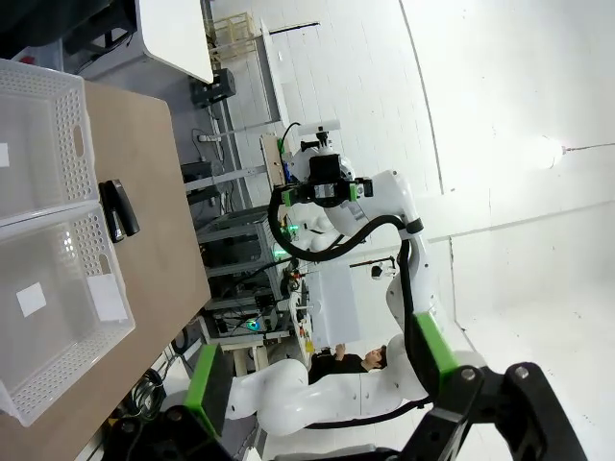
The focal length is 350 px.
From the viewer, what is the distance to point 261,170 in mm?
2590

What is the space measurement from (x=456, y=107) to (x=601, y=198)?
2.38 m

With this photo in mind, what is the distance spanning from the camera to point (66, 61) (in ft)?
4.56

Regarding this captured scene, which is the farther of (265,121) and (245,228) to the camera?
(265,121)

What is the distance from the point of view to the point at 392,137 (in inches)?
142.04

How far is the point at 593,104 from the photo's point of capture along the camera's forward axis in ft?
10.04

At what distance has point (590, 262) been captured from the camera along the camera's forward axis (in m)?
3.65

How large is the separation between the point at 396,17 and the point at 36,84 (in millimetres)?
3780

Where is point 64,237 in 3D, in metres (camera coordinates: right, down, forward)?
(-0.393, 0.004, 0.467)

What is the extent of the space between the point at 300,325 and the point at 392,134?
226.0 cm

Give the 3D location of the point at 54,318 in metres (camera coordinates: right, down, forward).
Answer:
(-0.377, 0.123, 0.410)

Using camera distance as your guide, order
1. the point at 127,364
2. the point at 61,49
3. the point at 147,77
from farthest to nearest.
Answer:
the point at 147,77 > the point at 61,49 > the point at 127,364

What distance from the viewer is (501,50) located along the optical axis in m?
3.12

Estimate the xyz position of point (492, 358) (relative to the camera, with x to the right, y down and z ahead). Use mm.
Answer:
(1952, 1314, 3201)

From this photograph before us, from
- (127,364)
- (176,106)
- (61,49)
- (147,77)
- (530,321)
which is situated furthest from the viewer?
(530,321)

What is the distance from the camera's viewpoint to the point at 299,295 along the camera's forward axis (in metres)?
2.74

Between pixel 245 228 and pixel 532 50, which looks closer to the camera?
pixel 245 228

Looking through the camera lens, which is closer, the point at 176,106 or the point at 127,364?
the point at 127,364

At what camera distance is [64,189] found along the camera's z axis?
465mm

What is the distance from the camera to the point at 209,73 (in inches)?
50.52

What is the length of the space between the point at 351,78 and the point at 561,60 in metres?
2.64

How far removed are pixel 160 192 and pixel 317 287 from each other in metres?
1.79

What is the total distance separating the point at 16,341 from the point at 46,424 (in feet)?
0.41
